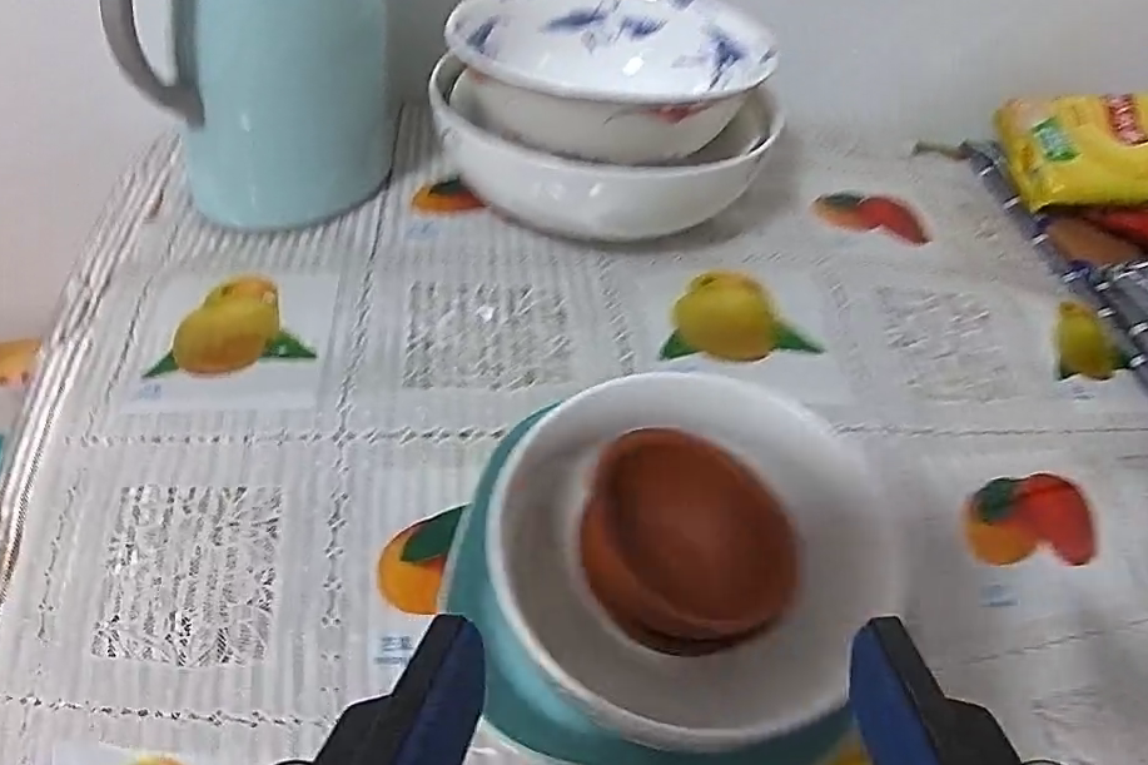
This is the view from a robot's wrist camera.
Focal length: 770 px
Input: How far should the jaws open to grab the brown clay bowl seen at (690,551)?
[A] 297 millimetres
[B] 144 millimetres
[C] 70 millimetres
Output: C
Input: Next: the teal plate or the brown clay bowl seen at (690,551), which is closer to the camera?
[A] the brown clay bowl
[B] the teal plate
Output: B
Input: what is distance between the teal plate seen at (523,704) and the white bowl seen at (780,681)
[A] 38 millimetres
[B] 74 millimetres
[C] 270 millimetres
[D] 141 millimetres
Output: B
